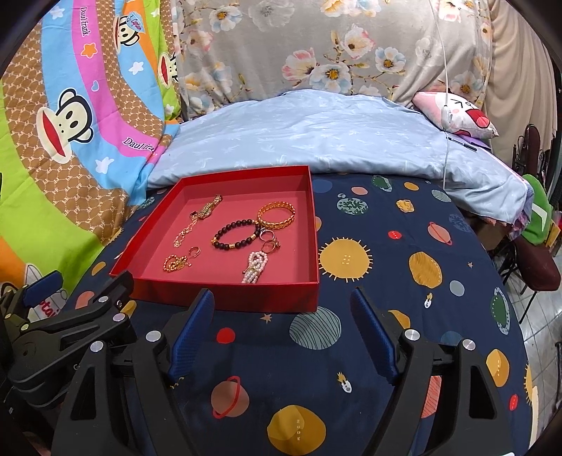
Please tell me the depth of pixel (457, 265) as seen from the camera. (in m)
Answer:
0.225 meters
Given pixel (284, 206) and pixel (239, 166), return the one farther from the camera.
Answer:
pixel (239, 166)
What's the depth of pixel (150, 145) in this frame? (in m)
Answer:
0.516 meters
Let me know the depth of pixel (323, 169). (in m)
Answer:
0.418 meters
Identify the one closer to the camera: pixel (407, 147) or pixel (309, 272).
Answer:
pixel (309, 272)
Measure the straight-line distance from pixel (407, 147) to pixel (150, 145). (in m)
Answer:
0.722 meters
